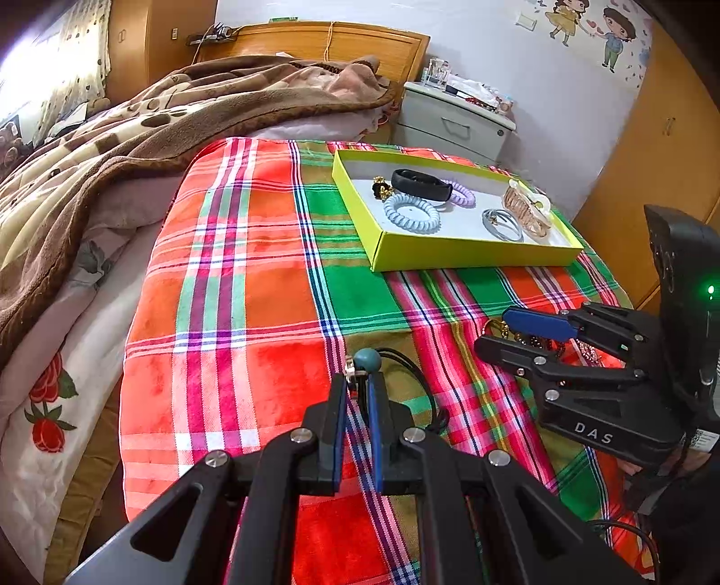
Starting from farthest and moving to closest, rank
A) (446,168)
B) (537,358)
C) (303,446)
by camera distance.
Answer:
(446,168), (537,358), (303,446)

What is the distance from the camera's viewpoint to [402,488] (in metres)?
0.065

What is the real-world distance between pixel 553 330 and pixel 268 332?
0.603 feet

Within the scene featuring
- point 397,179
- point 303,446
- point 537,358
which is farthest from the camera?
point 397,179

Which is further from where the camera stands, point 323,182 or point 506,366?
point 323,182

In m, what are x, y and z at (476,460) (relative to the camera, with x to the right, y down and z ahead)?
(0.036, 0.046, 0.069)

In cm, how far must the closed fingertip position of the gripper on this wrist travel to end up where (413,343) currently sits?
4.8

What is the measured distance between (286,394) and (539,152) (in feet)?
4.972

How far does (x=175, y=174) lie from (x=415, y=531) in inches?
18.22

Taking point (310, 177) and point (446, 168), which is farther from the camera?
point (446, 168)

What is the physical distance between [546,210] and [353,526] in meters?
0.371

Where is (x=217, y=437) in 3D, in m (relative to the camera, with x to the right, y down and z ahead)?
(-0.064, 0.059, 0.107)

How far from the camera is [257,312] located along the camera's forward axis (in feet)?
0.498

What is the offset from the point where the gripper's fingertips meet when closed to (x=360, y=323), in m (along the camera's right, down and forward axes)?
(0.003, -0.027, 0.031)

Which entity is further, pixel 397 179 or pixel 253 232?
pixel 397 179

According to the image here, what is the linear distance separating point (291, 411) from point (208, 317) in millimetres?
73

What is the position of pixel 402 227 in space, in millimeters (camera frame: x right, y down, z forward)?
(40, -70, 227)

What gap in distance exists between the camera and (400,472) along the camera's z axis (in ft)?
0.220

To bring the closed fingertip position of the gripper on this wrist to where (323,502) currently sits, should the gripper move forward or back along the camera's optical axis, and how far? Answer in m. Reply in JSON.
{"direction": "back", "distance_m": 0.030}

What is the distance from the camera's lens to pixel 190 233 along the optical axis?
0.598 feet

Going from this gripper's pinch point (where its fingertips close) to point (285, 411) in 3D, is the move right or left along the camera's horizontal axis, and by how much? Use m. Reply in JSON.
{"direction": "left", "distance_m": 0.033}

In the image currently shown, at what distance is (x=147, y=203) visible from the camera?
0.287 meters

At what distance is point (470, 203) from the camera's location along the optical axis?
0.278m

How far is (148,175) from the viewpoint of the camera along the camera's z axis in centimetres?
26.6

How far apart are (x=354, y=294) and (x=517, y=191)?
26.5cm

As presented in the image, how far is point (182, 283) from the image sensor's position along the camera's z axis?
0.154 m

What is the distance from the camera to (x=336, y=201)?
24.2cm
